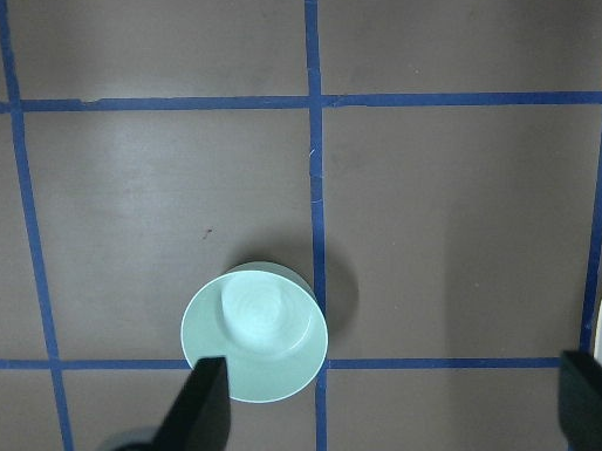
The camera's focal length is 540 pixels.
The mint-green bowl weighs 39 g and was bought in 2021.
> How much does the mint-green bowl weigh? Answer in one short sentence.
The mint-green bowl weighs 39 g.
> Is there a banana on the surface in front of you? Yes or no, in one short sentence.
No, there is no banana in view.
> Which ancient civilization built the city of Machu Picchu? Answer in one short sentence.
Machu Picchu was built by the Inca.
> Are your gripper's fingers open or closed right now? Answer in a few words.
They are open.
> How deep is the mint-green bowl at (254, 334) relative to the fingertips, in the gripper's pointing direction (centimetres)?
32cm
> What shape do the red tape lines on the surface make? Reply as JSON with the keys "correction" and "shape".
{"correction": "the tape lines are blue, not red", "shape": "grid"}
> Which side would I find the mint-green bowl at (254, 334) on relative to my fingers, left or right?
left
